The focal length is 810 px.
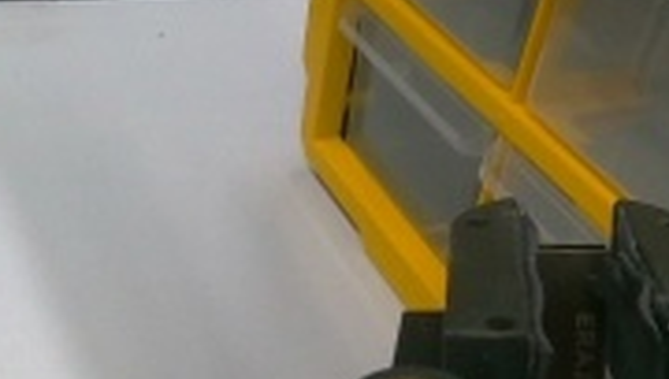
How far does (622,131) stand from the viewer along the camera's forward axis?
24.7 centimetres

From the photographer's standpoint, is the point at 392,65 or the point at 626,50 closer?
the point at 626,50

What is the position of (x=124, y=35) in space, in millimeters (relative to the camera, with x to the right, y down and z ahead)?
(-122, -93, 524)

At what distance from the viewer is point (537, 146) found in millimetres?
279

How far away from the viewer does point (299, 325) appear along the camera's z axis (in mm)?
355

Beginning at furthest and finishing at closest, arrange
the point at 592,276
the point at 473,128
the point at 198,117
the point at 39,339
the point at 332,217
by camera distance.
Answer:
the point at 198,117 → the point at 332,217 → the point at 39,339 → the point at 473,128 → the point at 592,276

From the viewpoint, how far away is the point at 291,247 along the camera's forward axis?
0.394 m

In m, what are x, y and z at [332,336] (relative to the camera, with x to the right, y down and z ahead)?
(0.001, 0.063, 0.352)

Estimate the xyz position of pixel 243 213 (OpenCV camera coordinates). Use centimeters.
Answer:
(-4.2, 1.2, 40.9)

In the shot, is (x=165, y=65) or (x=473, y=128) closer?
(x=473, y=128)

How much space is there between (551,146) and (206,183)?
20.4 cm

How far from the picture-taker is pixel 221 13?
56.8 cm

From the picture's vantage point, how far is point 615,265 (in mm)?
101

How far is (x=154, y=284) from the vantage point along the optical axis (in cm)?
36.5

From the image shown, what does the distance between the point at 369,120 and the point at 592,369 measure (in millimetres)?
296

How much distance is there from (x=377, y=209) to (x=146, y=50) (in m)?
0.206

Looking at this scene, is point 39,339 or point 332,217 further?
point 332,217

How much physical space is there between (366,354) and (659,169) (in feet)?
0.520

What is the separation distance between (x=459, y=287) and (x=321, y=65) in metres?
0.325

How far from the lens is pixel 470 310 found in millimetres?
80

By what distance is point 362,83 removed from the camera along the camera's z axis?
39.8 cm

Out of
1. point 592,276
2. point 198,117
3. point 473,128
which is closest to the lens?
point 592,276

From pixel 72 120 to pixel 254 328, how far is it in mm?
168
